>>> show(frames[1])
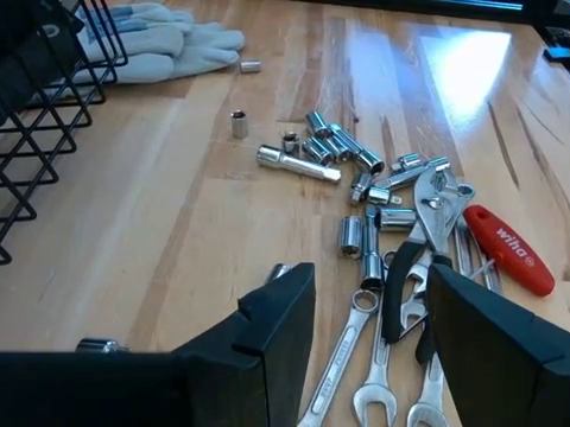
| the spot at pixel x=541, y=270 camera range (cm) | 24 |
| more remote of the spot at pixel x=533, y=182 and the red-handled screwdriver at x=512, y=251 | spot at pixel x=533, y=182 |
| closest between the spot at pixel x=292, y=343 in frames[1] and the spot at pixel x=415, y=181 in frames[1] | spot at pixel x=292, y=343 in frames[1] |
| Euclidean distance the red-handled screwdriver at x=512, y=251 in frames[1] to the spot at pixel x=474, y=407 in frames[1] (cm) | 21 |
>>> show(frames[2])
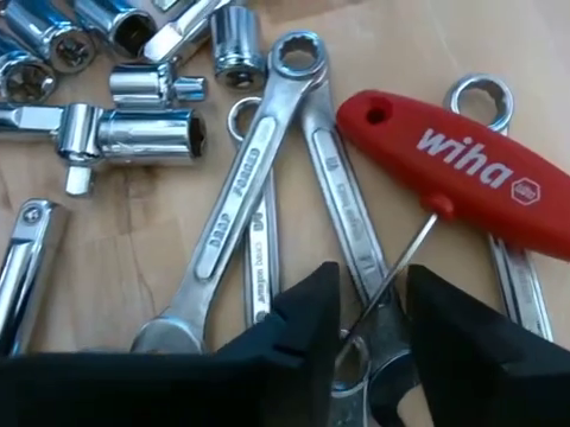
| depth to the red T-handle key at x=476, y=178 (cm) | 9 |
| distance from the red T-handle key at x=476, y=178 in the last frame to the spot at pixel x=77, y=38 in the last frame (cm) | 13 |
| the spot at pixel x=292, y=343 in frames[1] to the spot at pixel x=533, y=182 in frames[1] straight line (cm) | 33 |
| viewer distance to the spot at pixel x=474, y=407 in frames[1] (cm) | 7 |
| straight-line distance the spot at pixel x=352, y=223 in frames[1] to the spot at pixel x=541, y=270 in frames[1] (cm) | 13 |
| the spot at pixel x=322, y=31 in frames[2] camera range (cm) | 13 |
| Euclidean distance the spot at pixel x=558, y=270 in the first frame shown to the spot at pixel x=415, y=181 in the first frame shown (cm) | 12 |
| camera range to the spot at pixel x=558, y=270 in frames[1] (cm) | 26 |
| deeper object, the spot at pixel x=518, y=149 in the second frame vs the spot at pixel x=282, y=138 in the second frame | spot at pixel x=282, y=138 in the second frame |
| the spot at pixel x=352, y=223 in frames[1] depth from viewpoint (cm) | 27 |
